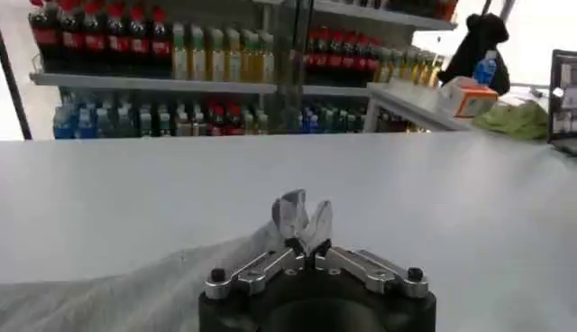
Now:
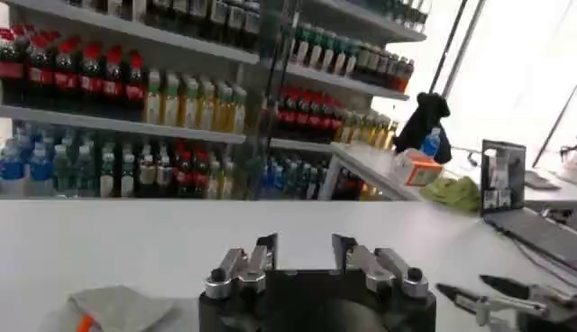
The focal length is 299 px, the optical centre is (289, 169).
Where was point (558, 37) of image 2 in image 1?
out of view
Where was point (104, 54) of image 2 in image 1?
[127, 12]
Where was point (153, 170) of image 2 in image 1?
[189, 127]
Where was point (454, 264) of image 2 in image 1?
[516, 189]
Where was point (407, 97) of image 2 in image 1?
[455, 26]
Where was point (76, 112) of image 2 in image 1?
[109, 74]
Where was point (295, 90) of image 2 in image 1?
[325, 31]
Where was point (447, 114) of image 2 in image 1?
[505, 38]
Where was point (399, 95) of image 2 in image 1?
[445, 24]
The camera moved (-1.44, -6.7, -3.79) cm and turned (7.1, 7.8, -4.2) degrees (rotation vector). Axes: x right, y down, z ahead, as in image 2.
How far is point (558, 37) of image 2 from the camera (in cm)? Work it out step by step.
In image 1: out of view, so can't triangulate
Depth by eye ≈ 301.0 cm
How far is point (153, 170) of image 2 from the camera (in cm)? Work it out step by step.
In image 1: (189, 127)
Lens distortion: small
Without the rotation = (189, 127) rotated by (-7.1, -7.8, 4.2) degrees = (145, 154)
Disparity in y = 154 − 170 = -16 px
Pixels from centre = 154 − 169 = -15 px
Depth = (focal length × move down − pixels from centre × move ahead) / disparity = (299 × (-6.7) − (-15) × (-3.79)) / (-16) = (-2003.3 − 56.85) / (-16) = -2060.15 / (-16) = 128.8 cm
